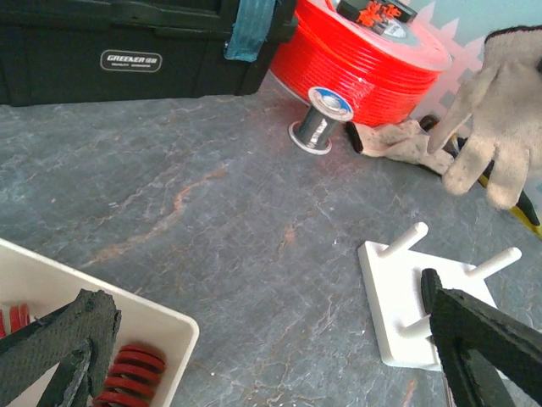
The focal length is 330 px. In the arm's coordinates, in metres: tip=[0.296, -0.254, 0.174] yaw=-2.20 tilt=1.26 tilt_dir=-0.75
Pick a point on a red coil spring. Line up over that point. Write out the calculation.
Red coil spring: pixel (128, 373)
Spot straight below the gripper: below the picture
Gap right in the picture ≈ -0.045 m
Gap up in the picture ≈ 0.021 m
Picture right, in the arm's axes = (cos(yaw), sin(yaw)) = (cos(-2.20), sin(-2.20)) = (-0.589, -0.808)
Picture up, in the arm's axes = (-sin(yaw), cos(yaw)) = (0.808, -0.589)
Move = gap right × picture right + gap up × picture up = -0.045 × (-0.589, -0.808) + 0.021 × (0.808, -0.589) = (0.043, 0.024) m
New position = tip + move = (0.296, -0.254) + (0.043, 0.024) = (0.339, -0.230) m
Length of the move = √(0.043² + 0.024²) = 0.049 m
Lined up before the move (within 0.02 m)? 0.049 ≥ 0.02, so no
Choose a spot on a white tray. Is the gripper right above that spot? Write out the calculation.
White tray: pixel (162, 326)
Spot straight below the gripper: below the picture
Gap right in the picture ≈ -0.033 m
Gap up in the picture ≈ 0.038 m
Picture right, in the arm's axes = (cos(yaw), sin(yaw)) = (cos(-2.20), sin(-2.20)) = (-0.589, -0.808)
Picture up, in the arm's axes = (-sin(yaw), cos(yaw)) = (0.808, -0.589)
Move = gap right × picture right + gap up × picture up = -0.033 × (-0.589, -0.808) + 0.038 × (0.808, -0.589) = (0.050, 0.004) m
New position = tip + move = (0.296, -0.254) + (0.050, 0.004) = (0.346, -0.250) m
Length of the move = √(0.050² + 0.004²) = 0.050 m
Lined up (within 0.02 m)? 0.050 ≥ 0.02, so no
